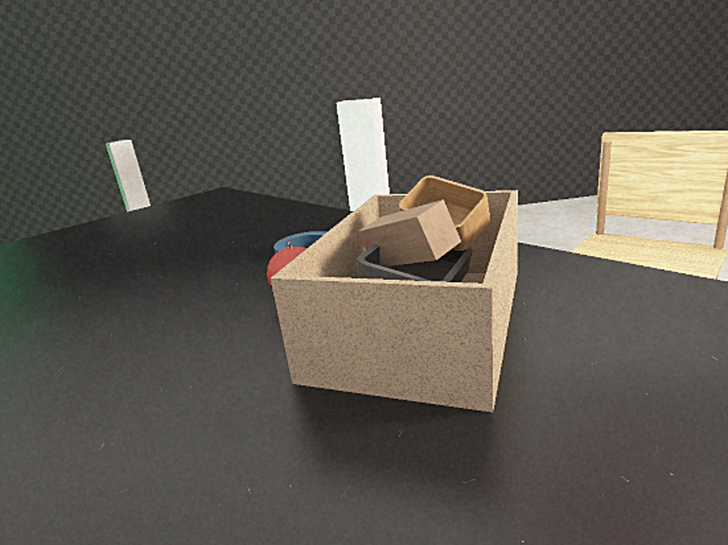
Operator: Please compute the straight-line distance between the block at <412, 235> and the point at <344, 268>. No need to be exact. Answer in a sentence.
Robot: The direct distance between the block at <412, 235> and the point at <344, 268> works out to 11cm.
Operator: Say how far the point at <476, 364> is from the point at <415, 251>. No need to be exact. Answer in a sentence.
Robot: The distance of the point at <476, 364> from the point at <415, 251> is about 16cm.
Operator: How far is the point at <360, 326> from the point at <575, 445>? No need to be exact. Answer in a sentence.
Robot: As the crow flies, the point at <360, 326> to the point at <575, 445> is 20cm.
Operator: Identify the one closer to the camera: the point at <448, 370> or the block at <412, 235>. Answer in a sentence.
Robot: From the camera's viewpoint, the closer of the point at <448, 370> and the block at <412, 235> is the point at <448, 370>.
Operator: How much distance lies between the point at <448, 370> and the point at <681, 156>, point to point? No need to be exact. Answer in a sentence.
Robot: The distance from the point at <448, 370> to the point at <681, 156> is 166cm.
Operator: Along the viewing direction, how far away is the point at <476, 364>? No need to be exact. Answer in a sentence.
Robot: From the look of it, the point at <476, 364> is 40cm from the camera.
